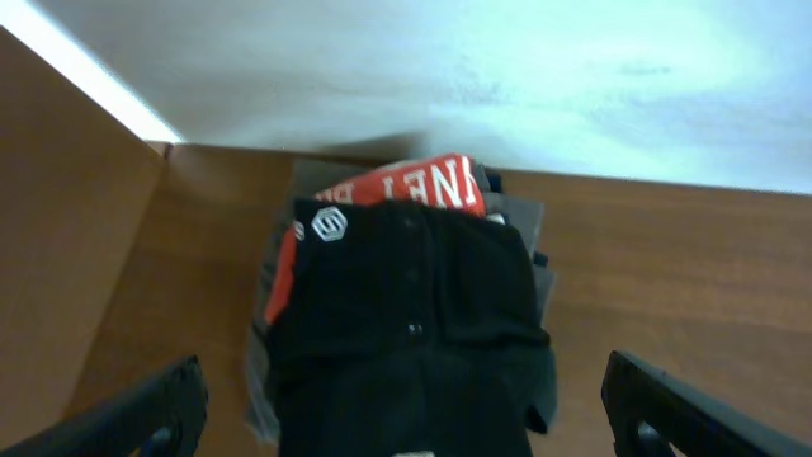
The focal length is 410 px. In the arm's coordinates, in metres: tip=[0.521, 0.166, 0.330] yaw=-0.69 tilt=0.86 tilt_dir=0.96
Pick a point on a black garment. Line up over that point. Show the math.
Black garment: at (412, 366)
Where the gripper would land: (432, 391)
Error right in the picture: about -0.011 m
Error up in the picture: about 0.015 m
Picture right, in the arm's axes = (cos(yaw), sin(yaw)) = (cos(-0.69), sin(-0.69)) = (0.771, -0.637)
Picture up, in the arm's axes = (-sin(yaw), cos(yaw)) = (0.637, 0.771)
Move = error right * picture right + error up * picture up = -0.011 * (0.771, -0.637) + 0.015 * (0.637, 0.771) = (0.001, 0.019) m
New position = tip + move = (0.521, 0.166) + (0.001, 0.019) = (0.522, 0.185) m
Length of the move = sqrt(0.001^2 + 0.019^2) = 0.019 m
Lined up to begin with (within 0.02 m)? 0.019 < 0.02, so yes
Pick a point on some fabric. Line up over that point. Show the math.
Fabric: at (435, 182)
Where the gripper would land: (432, 391)
Error right in the picture: about 0.005 m
Error up in the picture: about 0.168 m
Picture right, in the arm's axes = (cos(yaw), sin(yaw)) = (cos(-0.69), sin(-0.69)) = (0.771, -0.637)
Picture up, in the arm's axes = (-sin(yaw), cos(yaw)) = (0.637, 0.771)
Move = error right * picture right + error up * picture up = 0.005 * (0.771, -0.637) + 0.168 * (0.637, 0.771) = (0.111, 0.126) m
New position = tip + move = (0.521, 0.166) + (0.111, 0.126) = (0.632, 0.292) m
Length of the move = sqrt(0.111^2 + 0.126^2) = 0.168 m
Lined up to begin with (within 0.02 m)? 0.168 >= 0.02, so no
